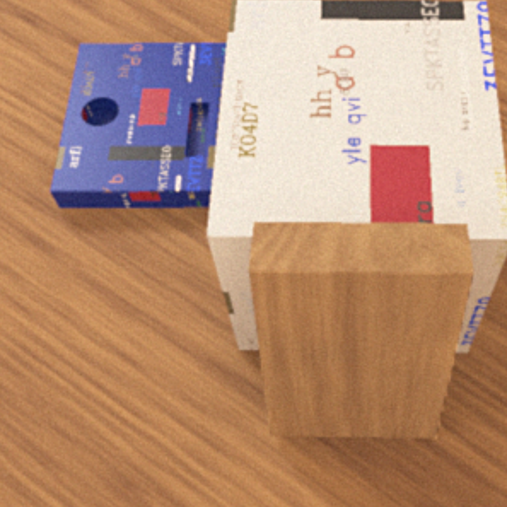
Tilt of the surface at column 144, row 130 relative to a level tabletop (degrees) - 0°
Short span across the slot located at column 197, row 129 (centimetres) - 1 cm
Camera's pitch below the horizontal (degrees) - 60°
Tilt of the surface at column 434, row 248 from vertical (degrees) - 79°
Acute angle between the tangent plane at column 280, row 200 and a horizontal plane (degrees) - 0°
